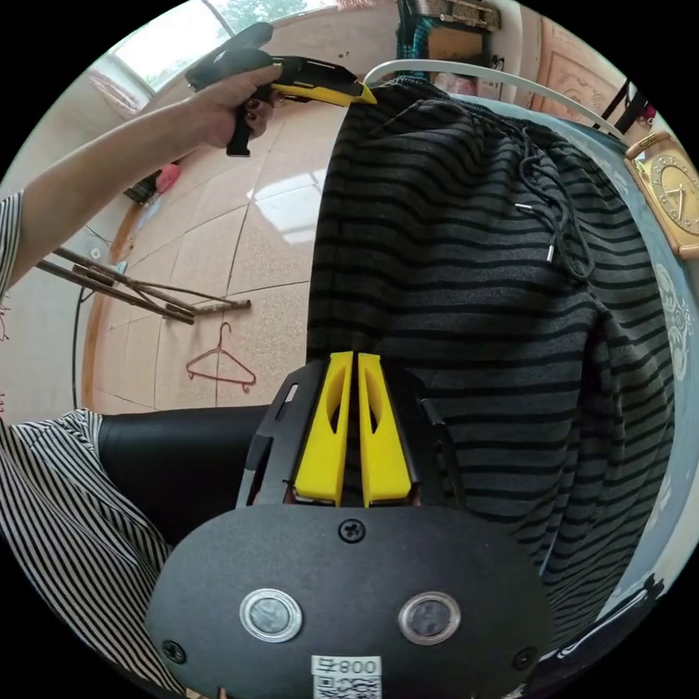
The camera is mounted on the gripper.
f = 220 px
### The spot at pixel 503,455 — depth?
Approximately 14.2 centimeters

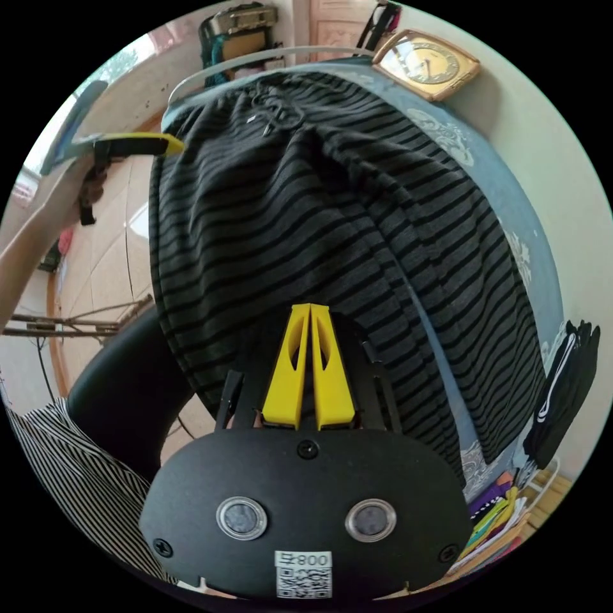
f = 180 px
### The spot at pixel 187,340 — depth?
Approximately 16.1 centimeters

